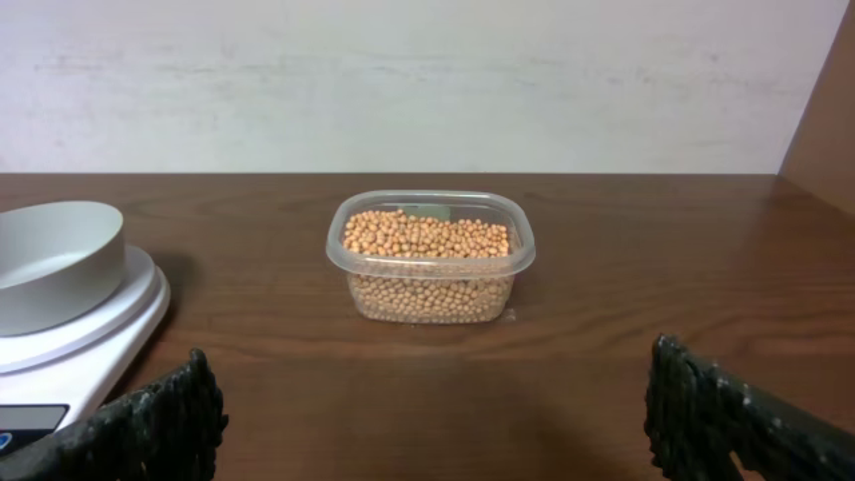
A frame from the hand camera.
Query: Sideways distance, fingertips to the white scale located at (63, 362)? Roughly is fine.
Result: Left: 242 mm
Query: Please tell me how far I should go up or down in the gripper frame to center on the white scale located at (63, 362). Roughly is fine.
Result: Down: 124 mm
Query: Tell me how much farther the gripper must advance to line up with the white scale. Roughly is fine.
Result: ~153 mm
